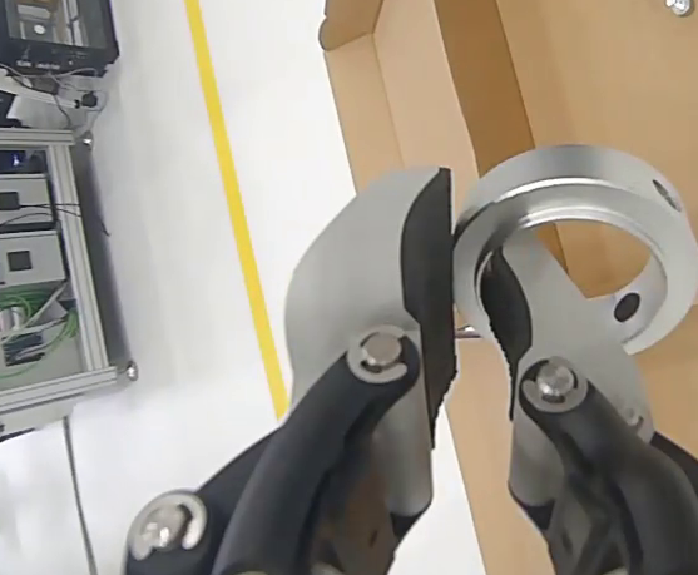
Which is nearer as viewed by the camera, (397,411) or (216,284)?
(397,411)

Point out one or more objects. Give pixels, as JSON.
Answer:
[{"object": "silver metal collar ring", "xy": [589, 244]}]

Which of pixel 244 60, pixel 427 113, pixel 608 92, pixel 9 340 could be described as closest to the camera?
pixel 608 92

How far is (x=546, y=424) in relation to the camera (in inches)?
3.29

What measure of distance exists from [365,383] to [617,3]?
15.30 inches

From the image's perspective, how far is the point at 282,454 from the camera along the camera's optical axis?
0.084 m

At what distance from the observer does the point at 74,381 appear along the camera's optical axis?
9.445 ft

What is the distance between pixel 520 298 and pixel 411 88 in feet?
1.480

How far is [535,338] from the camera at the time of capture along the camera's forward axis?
9.7cm

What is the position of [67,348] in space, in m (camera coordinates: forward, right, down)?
(2.961, -1.244, 0.266)

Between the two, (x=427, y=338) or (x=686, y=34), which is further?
(x=686, y=34)

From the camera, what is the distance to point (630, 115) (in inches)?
14.75

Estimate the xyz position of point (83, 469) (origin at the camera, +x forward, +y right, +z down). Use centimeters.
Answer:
(373.9, -146.6, 100.6)

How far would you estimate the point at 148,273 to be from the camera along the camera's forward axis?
8.961ft

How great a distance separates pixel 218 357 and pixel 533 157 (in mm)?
2326

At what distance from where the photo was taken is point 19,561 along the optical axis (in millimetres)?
5054

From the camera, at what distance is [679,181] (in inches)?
14.05

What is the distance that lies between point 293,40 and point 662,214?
6.041 ft
